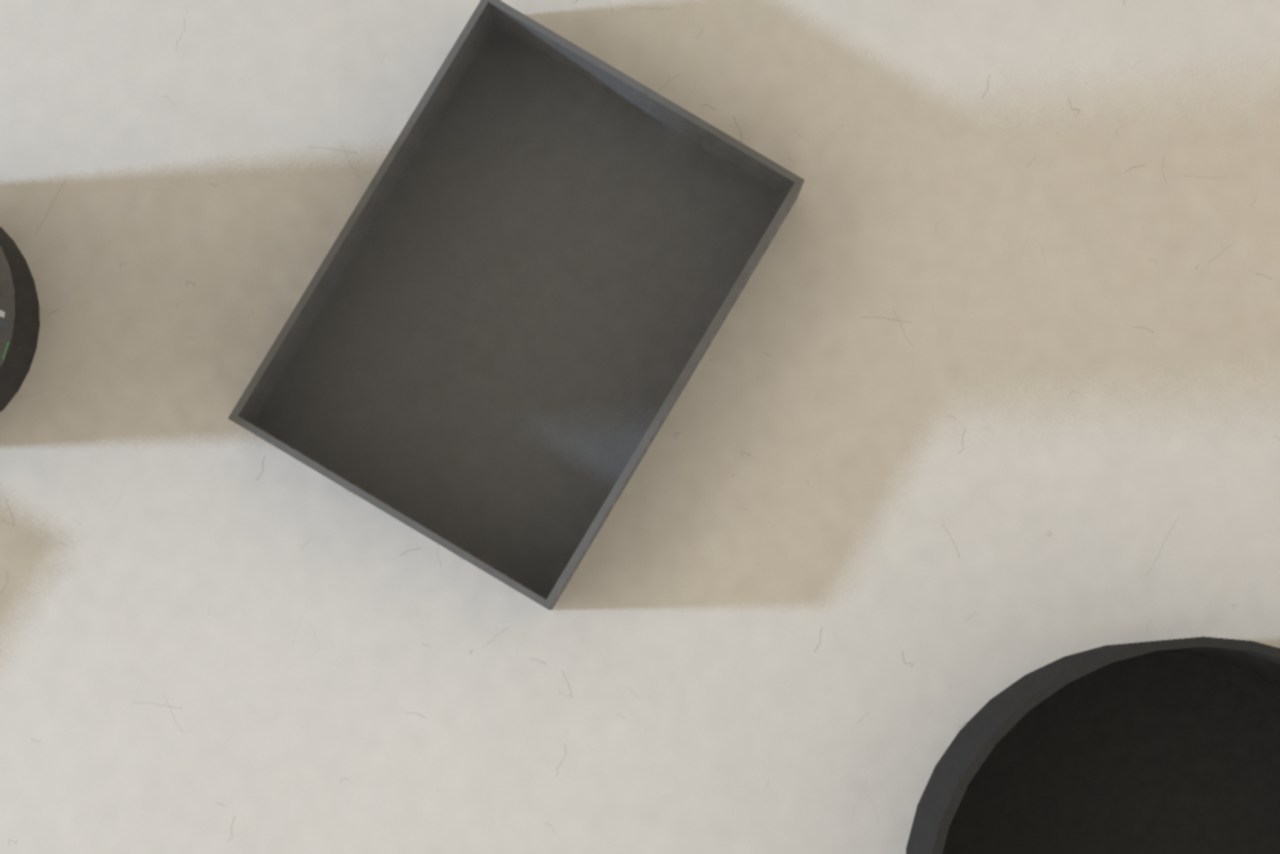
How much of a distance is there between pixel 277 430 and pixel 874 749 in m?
0.226

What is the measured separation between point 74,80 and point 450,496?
190 millimetres

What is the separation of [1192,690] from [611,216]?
250mm

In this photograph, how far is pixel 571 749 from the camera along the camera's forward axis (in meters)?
0.978

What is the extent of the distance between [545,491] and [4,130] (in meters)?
0.219

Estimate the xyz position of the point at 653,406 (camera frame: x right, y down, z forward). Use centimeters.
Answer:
(0.5, -0.7, 98.2)

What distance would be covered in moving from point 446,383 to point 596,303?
0.187ft

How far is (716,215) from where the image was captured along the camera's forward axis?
3.235 ft

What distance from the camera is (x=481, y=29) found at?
38.18 inches

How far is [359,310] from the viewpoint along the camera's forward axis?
3.228ft

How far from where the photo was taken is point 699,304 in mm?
984

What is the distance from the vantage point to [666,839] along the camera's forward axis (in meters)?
0.976

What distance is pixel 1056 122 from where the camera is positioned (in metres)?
0.991

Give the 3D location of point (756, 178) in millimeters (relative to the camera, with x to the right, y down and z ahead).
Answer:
(39, -83, 983)

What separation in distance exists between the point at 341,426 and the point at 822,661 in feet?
0.586

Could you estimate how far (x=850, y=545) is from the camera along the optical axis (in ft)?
3.223

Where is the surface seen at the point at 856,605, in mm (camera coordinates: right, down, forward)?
(72, 60, 981)

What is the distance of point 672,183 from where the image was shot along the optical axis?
987mm
